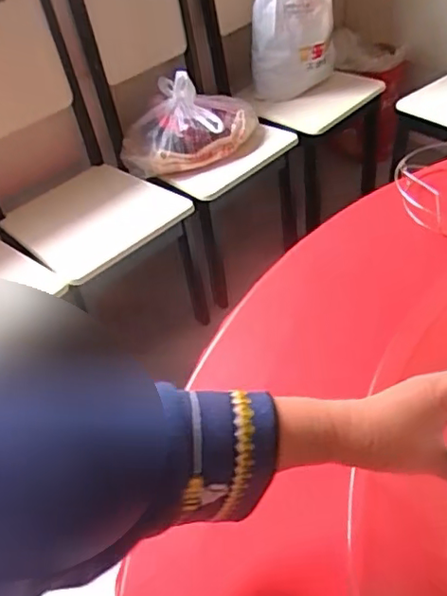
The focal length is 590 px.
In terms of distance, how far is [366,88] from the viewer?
6.155 ft

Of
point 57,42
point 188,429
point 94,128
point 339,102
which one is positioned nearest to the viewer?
point 188,429

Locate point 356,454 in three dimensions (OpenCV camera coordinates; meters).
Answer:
(0.091, 0.107, 0.400)

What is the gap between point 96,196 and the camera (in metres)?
1.646

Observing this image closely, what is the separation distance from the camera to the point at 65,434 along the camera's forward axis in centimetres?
38.2

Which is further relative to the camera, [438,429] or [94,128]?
[94,128]

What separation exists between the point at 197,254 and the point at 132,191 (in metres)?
0.240

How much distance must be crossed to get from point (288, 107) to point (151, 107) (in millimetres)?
541

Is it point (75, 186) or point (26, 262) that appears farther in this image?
point (75, 186)

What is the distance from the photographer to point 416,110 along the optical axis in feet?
6.509

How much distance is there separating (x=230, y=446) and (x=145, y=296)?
1318 millimetres

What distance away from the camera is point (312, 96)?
1.893 metres

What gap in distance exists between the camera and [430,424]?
40.2cm

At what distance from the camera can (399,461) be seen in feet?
1.310

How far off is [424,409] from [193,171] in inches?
49.48

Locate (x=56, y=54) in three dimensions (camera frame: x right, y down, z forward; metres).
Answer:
(-0.386, -0.563, 1.388)

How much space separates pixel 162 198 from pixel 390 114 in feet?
3.225

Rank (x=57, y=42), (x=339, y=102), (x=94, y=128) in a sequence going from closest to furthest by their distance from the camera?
(x=57, y=42)
(x=94, y=128)
(x=339, y=102)

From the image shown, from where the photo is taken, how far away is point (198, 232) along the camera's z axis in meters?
1.557

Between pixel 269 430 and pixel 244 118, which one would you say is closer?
pixel 269 430

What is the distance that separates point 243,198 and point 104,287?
471mm

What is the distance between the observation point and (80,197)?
1.671m

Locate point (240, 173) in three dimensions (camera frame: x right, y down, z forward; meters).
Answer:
(0.045, -0.335, 1.602)
